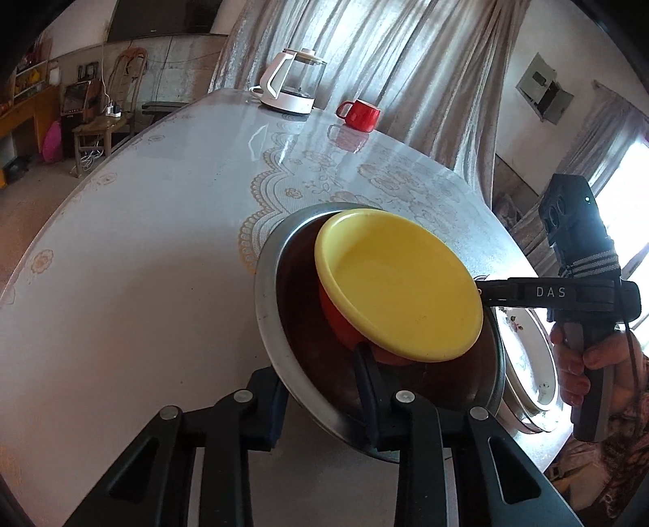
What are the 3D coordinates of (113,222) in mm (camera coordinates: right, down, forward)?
(-177, -51, 151)

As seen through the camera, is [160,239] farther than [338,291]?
Yes

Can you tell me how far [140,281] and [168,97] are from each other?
2138 millimetres

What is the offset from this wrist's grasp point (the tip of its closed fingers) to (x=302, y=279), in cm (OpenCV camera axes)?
(-1.1, -3.7, 1.7)

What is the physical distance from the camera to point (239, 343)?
141 millimetres

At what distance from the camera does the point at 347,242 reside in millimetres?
160

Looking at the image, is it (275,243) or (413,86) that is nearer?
(275,243)

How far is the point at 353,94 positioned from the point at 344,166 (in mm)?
1573

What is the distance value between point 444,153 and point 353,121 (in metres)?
1.366

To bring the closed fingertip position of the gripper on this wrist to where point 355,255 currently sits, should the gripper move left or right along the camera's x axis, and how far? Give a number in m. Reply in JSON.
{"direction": "right", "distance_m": 0.023}

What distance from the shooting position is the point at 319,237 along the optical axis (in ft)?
0.444

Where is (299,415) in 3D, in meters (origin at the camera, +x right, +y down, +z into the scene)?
(-0.013, 0.075, 0.127)

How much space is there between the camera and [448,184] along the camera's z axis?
2.101 feet

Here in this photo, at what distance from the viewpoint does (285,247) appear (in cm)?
13.0

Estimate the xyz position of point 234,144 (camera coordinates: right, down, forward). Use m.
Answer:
(-0.126, -0.200, 0.303)

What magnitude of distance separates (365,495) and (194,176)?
31.5cm

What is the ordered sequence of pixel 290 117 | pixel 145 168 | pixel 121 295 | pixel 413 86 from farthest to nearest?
pixel 413 86 > pixel 290 117 > pixel 145 168 > pixel 121 295

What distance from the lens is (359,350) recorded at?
106 mm

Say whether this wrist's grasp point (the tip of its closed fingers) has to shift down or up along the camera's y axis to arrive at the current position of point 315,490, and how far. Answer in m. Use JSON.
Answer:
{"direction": "down", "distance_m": 0.078}

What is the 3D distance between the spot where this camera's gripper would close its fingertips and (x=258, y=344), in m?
0.042

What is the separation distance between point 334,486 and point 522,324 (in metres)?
0.305

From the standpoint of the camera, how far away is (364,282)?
16.7cm

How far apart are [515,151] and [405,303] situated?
9.699 feet

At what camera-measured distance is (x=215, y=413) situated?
0.066 meters

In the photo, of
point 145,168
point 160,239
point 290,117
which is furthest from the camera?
point 290,117

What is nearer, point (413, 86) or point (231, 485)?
point (231, 485)

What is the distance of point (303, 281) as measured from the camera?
148mm
